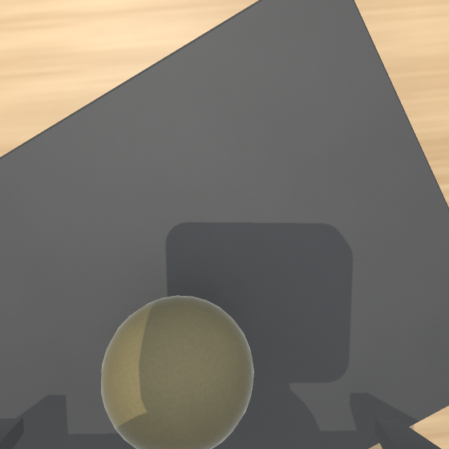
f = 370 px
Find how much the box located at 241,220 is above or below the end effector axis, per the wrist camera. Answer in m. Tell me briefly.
0.053 m up in the tool frame.
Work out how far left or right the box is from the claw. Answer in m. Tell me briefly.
Maybe 0.013 m to the right.
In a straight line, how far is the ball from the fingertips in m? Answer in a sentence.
That's about 0.025 m.
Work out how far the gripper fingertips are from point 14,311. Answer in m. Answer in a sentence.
Point 14,311 is 0.072 m away.
